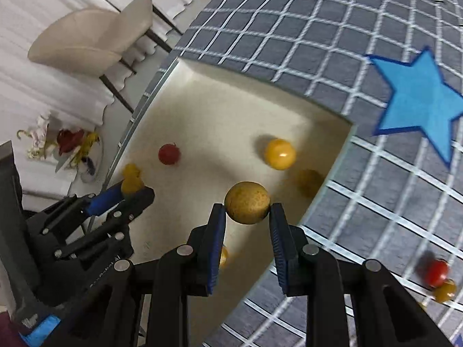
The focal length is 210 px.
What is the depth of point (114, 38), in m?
0.728
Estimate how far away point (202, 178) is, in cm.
20.3
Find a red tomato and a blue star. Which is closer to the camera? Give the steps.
Red tomato: pixel (168, 154), depth ~ 20.5 cm
Blue star: pixel (423, 103), depth ~ 13.9 cm
Compare the depths: 13.9 < 20.5
Closer to the camera: blue star
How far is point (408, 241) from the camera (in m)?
0.122
